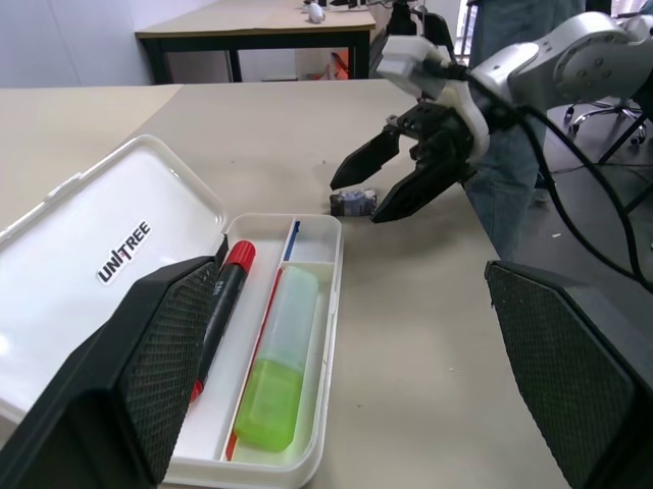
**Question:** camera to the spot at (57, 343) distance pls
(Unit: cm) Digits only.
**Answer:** 17.2

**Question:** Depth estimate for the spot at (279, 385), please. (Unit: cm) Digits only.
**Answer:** 19.3

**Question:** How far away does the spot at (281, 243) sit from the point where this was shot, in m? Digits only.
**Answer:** 0.316

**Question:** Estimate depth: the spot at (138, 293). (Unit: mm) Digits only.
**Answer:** 73

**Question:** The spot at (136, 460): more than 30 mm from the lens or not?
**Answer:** Yes

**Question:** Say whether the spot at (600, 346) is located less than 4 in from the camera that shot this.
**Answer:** Yes

